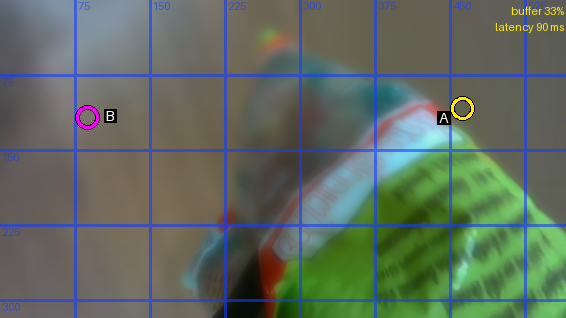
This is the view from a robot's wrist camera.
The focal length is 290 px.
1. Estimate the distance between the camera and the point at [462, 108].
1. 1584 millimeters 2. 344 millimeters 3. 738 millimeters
2.
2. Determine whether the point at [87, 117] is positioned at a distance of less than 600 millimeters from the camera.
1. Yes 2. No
1.
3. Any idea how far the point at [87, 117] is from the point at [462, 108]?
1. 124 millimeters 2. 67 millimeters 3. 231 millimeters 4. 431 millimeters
4.
